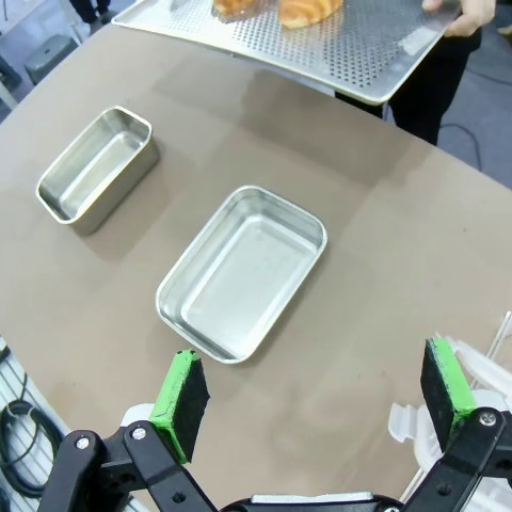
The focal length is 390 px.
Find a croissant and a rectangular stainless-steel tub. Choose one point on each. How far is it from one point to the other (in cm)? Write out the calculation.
Croissant: pixel (305, 16), depth ≈ 36.7 cm
Rectangular stainless-steel tub: pixel (223, 296), depth ≈ 45.2 cm
Difference across the image ≈ 32.4 cm
Depth difference = 45.2 − 36.7 = 8.5 cm
Total distance = √(difference across the image² + depth difference²) = √(32.4² + 8.5²) = 33.5 cm
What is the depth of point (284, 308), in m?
0.41
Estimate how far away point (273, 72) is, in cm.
58.4
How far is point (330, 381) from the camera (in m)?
0.41
